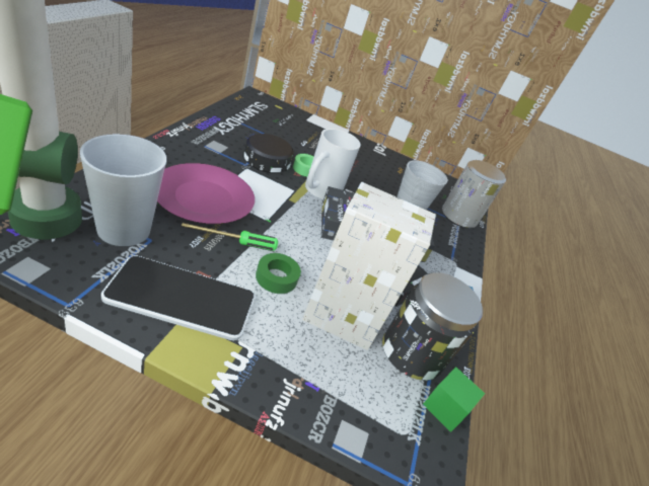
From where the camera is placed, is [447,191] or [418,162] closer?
[418,162]

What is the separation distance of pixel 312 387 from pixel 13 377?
1051 millimetres

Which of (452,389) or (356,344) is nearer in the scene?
(452,389)

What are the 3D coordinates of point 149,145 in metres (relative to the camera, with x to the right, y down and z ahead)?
(-0.212, -0.119, 0.529)

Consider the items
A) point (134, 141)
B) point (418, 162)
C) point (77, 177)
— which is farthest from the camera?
point (418, 162)

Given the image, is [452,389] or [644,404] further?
[644,404]

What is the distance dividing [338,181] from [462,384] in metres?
0.39

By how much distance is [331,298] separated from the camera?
0.50 metres

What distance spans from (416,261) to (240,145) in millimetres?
493

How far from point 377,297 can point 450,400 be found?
134 mm

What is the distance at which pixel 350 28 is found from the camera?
3.061 ft

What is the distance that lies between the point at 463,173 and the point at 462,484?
1.713ft

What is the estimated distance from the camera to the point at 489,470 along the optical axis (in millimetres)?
1330

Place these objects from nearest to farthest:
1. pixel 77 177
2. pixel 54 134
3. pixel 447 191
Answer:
pixel 54 134 < pixel 77 177 < pixel 447 191

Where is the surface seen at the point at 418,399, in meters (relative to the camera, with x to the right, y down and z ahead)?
(0.107, 0.179, 0.498)

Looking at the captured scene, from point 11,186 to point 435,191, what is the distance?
0.62 m

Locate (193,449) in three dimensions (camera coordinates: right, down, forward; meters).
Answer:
(-0.340, 0.534, 1.127)

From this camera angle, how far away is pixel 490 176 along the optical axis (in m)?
0.76

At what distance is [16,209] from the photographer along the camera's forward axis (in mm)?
491

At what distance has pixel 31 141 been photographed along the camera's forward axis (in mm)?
445

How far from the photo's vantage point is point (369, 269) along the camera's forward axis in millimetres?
462

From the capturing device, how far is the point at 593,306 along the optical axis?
2.19 metres

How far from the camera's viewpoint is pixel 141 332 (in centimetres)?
46.0
